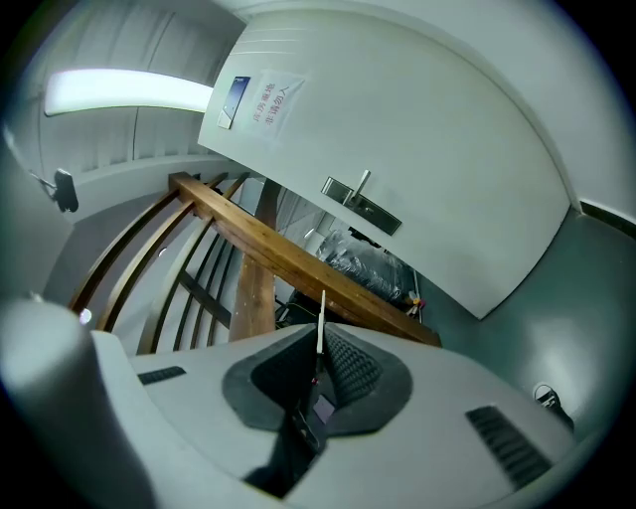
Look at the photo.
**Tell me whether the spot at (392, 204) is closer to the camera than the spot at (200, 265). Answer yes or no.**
Yes

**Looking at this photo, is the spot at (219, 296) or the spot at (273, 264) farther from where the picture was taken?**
spot at (219, 296)

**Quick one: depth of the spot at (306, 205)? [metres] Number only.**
4.527

